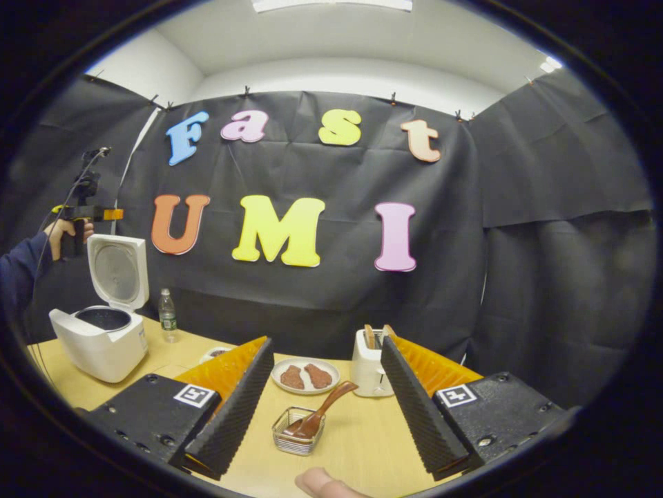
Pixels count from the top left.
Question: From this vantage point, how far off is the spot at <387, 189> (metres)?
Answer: 0.909

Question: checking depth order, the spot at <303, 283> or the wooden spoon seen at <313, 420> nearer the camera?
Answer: wooden spoon seen at <313, 420>

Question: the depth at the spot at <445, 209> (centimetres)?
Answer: 89.8

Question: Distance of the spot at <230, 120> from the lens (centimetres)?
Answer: 89.5

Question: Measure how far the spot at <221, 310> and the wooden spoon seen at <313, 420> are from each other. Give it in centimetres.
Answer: 66.3

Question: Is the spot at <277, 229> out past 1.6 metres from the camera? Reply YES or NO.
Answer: NO.

